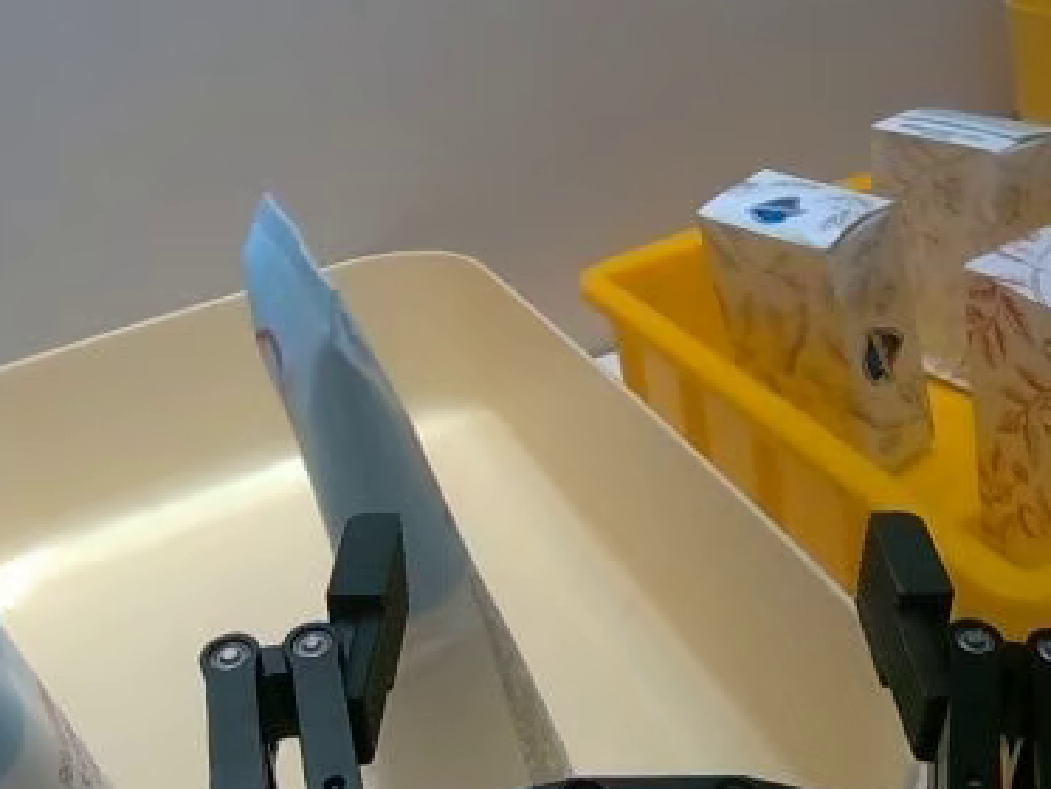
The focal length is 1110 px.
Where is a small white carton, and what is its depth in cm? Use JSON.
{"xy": [804, 252], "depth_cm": 34.2}
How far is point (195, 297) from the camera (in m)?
0.442
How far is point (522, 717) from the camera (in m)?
0.227
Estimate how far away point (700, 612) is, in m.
0.312
